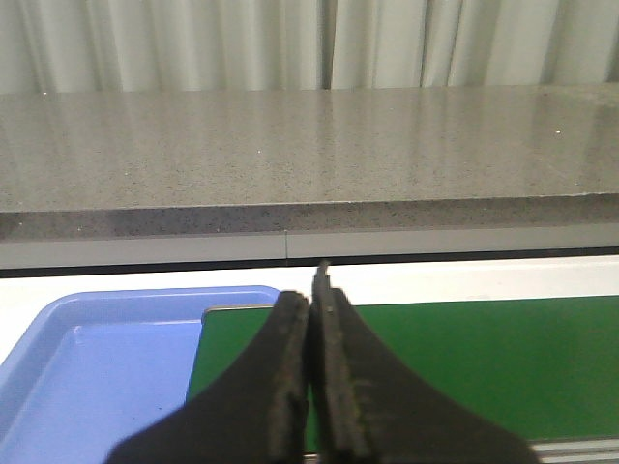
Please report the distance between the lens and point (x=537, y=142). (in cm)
Roughly 75.7 cm from the viewpoint.
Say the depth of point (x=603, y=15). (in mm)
Estimated at 1148 mm.
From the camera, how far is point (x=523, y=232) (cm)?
Maybe 62.3 cm.
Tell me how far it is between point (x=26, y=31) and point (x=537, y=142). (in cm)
That's roughly 111.6 cm.
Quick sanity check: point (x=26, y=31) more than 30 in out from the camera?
Yes.
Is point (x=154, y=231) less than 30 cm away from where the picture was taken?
No.
